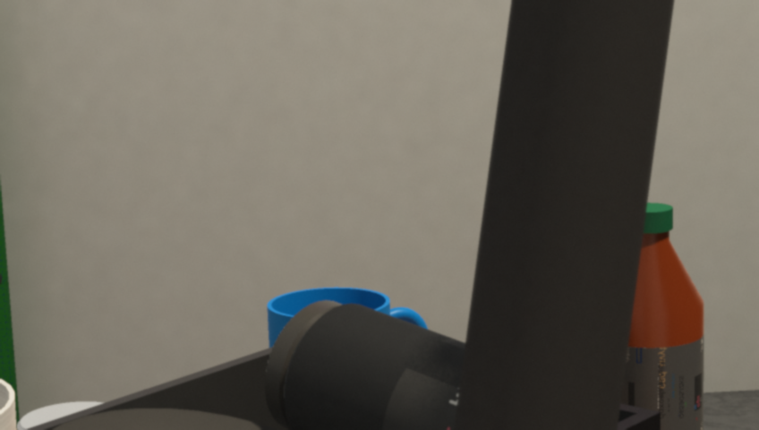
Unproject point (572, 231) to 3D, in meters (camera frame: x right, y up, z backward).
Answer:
(0.059, -0.005, -0.527)

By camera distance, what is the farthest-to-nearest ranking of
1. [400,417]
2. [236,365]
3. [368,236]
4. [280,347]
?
[368,236] > [236,365] > [280,347] > [400,417]

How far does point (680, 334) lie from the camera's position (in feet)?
3.43

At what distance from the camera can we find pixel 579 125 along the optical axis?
20.76 inches

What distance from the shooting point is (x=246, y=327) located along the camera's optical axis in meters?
4.18

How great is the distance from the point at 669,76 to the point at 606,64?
144.35 inches

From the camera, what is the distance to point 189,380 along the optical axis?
100.1 centimetres

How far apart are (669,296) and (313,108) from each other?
3.08 metres

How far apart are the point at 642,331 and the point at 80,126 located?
314.5 cm

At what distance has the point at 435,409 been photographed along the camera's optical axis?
0.86 meters

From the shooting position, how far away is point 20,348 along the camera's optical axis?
4.15 m

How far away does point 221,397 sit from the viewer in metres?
1.02

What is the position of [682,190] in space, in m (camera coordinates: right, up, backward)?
(0.733, 0.060, -4.189)

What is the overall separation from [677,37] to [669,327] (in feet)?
10.36

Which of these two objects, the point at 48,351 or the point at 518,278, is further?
the point at 48,351

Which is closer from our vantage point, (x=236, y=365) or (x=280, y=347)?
(x=280, y=347)

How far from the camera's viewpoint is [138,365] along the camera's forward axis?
13.713 ft
